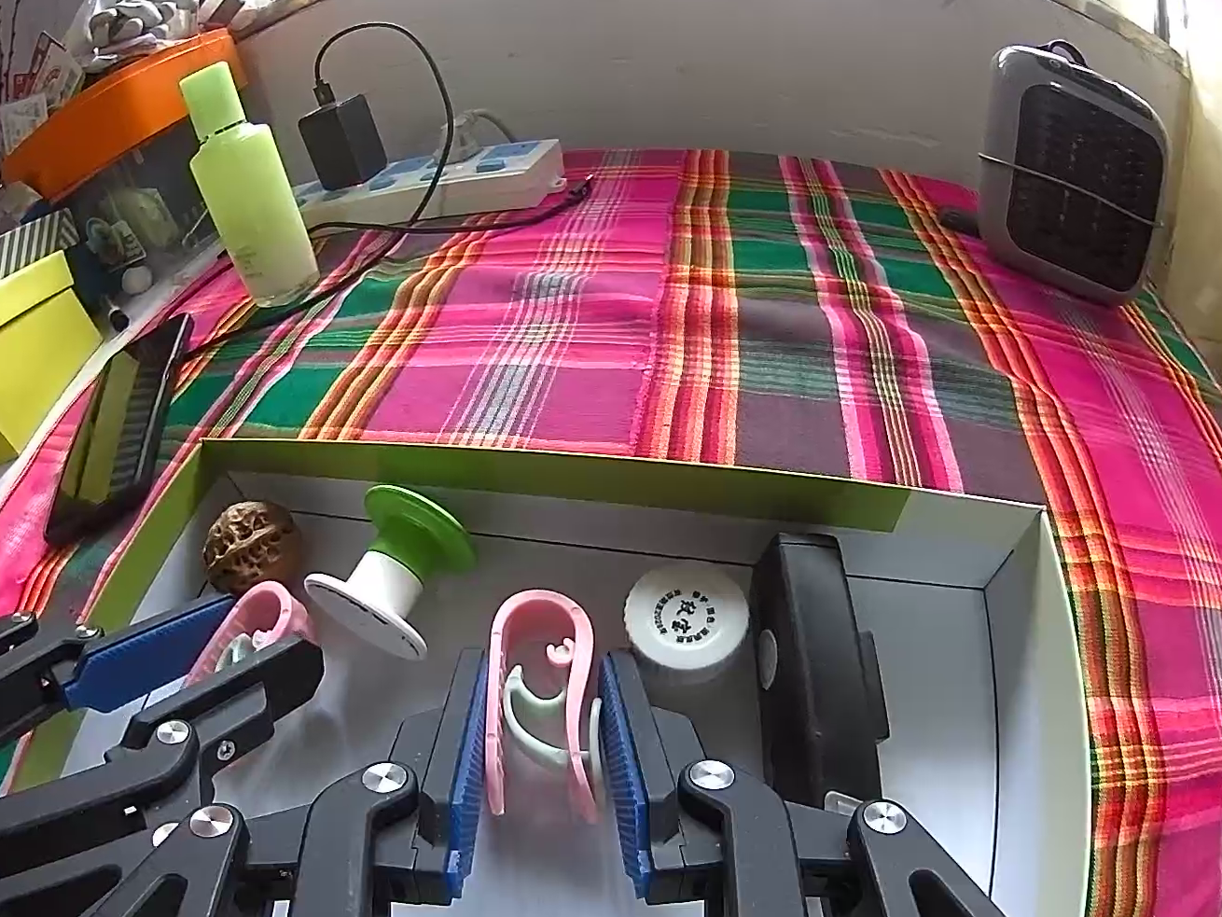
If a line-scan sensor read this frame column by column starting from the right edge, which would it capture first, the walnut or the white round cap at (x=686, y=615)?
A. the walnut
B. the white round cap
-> B
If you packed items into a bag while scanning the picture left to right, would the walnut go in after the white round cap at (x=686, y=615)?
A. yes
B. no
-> B
